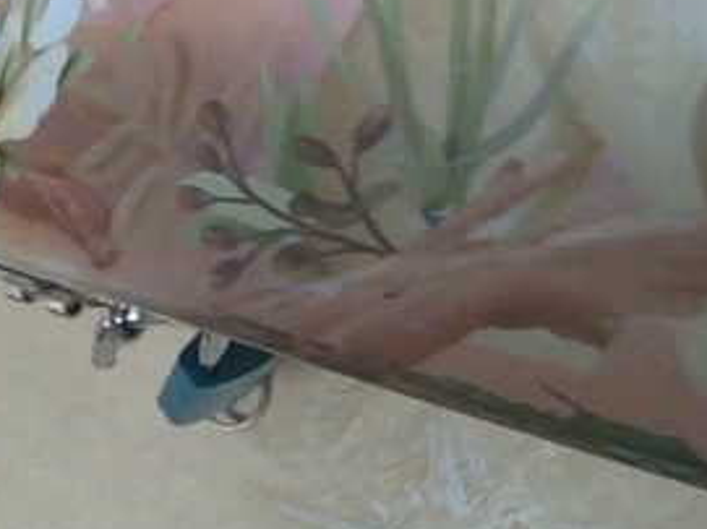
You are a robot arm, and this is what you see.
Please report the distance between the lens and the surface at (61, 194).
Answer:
11.8 centimetres
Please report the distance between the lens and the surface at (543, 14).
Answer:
8.2 centimetres
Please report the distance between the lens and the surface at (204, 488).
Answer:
21.4 centimetres
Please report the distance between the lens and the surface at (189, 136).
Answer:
10.6 centimetres
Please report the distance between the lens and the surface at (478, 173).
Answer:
8.6 centimetres
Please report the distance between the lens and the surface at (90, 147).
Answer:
11.6 centimetres
